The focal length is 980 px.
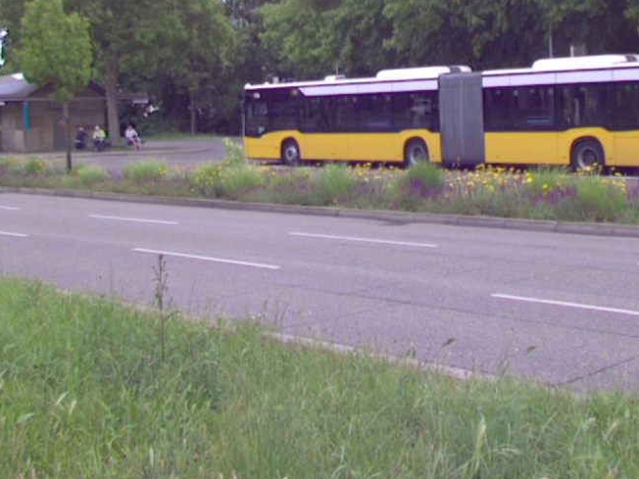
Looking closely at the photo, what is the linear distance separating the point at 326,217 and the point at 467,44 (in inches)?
650

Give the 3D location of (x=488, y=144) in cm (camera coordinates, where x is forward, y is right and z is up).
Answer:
(2753, 479, 263)

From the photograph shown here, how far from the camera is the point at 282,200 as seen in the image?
20477 mm

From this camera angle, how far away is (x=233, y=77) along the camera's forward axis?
2973 inches

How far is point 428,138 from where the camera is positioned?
2916 cm

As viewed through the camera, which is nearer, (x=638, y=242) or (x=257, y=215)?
(x=638, y=242)

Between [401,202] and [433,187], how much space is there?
980 mm

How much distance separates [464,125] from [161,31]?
2541 centimetres

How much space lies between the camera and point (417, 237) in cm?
1503

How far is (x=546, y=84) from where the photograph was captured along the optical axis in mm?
25817

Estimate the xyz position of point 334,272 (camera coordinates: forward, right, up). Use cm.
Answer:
(1077, 17, -34)

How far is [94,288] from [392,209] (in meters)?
9.85

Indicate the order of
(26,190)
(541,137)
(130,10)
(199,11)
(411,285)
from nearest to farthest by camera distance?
1. (411,285)
2. (541,137)
3. (26,190)
4. (130,10)
5. (199,11)

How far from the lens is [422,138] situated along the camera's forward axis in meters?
29.3

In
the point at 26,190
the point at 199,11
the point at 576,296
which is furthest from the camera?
the point at 199,11

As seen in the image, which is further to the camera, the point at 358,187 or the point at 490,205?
the point at 358,187

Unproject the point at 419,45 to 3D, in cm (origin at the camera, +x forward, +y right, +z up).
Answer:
(3362, 350, 659)

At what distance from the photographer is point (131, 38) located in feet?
173

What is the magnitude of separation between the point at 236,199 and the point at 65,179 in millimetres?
8226

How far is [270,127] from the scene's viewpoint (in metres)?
34.7

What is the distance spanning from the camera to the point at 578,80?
82.4ft

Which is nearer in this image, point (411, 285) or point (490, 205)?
point (411, 285)

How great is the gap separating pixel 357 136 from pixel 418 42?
15.4 feet
